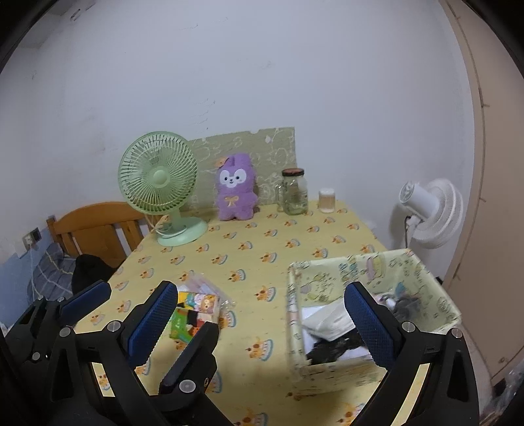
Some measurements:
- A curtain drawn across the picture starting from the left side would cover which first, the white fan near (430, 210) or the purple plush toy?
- the purple plush toy
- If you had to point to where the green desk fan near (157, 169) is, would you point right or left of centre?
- left
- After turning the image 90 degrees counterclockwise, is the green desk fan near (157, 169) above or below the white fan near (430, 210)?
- below
